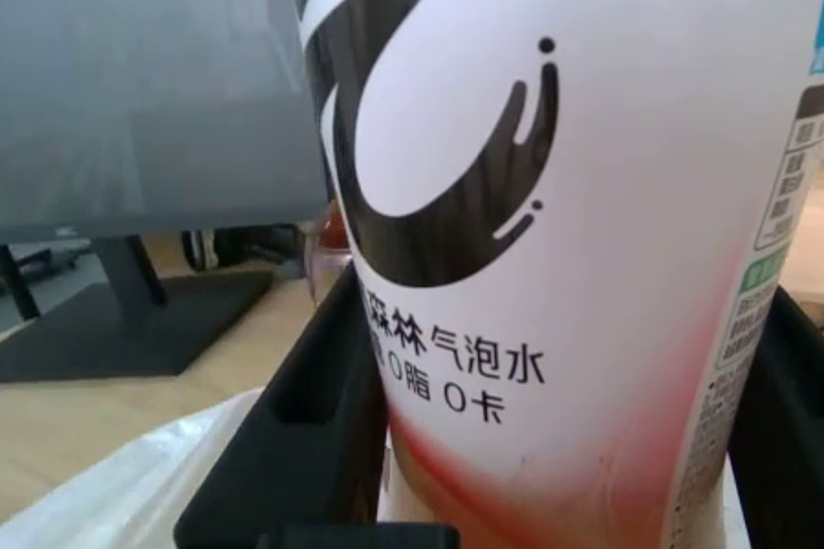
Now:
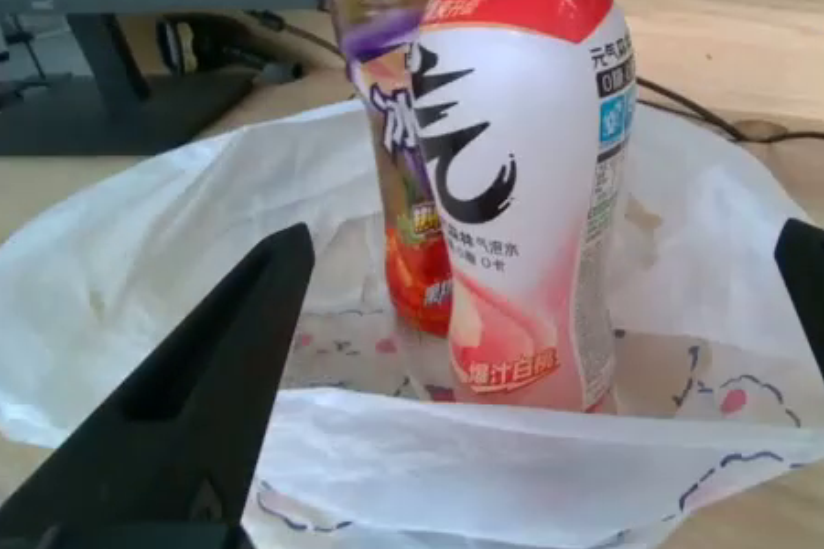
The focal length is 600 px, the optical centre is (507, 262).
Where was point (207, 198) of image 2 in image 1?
[194, 482]
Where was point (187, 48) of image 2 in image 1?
[209, 247]
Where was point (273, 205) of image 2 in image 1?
hidden
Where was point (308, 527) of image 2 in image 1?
out of view
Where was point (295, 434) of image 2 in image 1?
out of view
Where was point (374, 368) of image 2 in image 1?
out of view
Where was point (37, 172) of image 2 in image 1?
[42, 400]
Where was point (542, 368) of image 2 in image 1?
out of view
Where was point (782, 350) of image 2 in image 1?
out of view
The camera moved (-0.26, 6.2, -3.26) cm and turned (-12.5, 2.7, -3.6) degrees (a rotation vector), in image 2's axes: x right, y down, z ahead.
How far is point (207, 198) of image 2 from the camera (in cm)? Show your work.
In image 1: (194, 482)
Lens distortion: small
Without the rotation = (194, 482) rotated by (12.5, -2.7, 3.6) degrees = (165, 326)
Shift in y = 326 − 198 = 128 px
Pixels from centre = 326 − 262 = 64 px
Depth = (focal length × move down − pixels from centre × move ahead) ÷ shift = (600 × 6.2 − 64 × (-3.26)) ÷ 128 = (3720 − (-208.64)) ÷ 128 = 3928.64 ÷ 128 = 30.7 cm
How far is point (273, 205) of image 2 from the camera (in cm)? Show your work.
In image 1: hidden, so can't triangulate
Depth by eye ≈ 33.0 cm
